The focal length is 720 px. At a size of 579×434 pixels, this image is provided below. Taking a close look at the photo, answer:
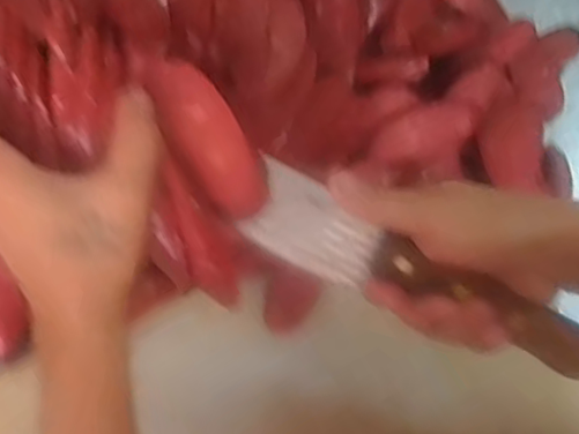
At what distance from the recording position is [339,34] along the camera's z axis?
1.746ft

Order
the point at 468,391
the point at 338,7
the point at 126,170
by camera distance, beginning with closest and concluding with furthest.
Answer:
the point at 126,170 → the point at 468,391 → the point at 338,7

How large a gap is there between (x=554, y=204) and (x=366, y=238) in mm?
92

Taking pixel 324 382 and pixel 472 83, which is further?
pixel 472 83

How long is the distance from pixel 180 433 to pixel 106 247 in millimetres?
205

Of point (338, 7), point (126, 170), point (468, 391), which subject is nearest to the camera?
point (126, 170)

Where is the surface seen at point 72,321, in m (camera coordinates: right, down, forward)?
(-0.101, 0.049, 0.336)

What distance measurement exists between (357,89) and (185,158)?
0.206m

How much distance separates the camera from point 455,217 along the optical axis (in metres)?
0.328

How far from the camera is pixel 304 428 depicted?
0.488 meters

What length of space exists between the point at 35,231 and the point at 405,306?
7.01 inches

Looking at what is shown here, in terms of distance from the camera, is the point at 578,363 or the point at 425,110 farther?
the point at 425,110

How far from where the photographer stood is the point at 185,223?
0.362 meters

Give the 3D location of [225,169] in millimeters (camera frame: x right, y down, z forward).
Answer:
(-32, -24, 360)

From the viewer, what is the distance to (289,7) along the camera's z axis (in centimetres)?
51.9

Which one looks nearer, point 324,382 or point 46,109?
point 46,109

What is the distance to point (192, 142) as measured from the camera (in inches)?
14.22

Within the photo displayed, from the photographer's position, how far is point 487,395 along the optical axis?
1.556ft

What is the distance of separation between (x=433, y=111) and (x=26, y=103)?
12.45 inches

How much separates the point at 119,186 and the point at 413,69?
0.954 feet

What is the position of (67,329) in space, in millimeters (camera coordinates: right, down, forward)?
(-104, 53, 338)

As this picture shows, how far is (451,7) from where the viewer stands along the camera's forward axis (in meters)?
0.580

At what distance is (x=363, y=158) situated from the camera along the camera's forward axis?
1.776 feet
